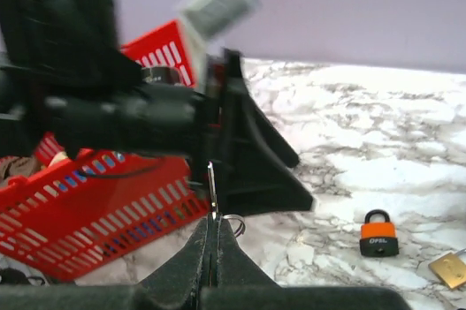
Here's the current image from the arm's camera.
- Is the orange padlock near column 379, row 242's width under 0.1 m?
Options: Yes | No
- Yes
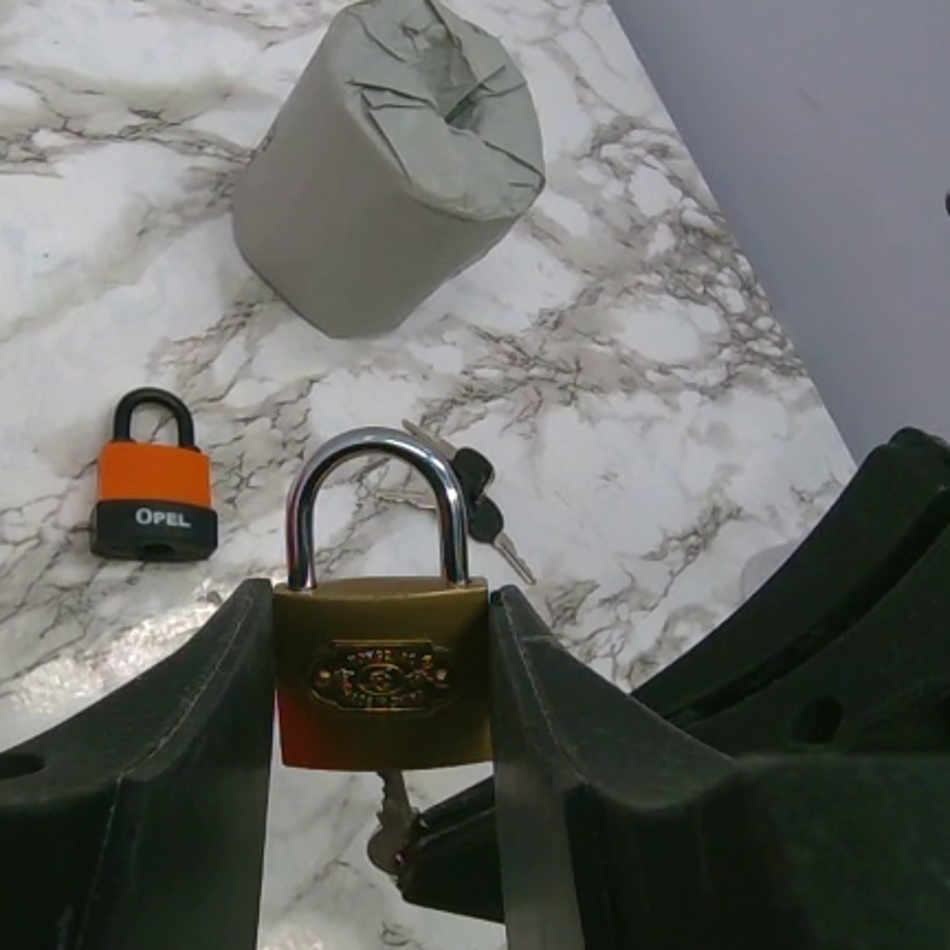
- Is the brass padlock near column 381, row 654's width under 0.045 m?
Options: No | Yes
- Yes
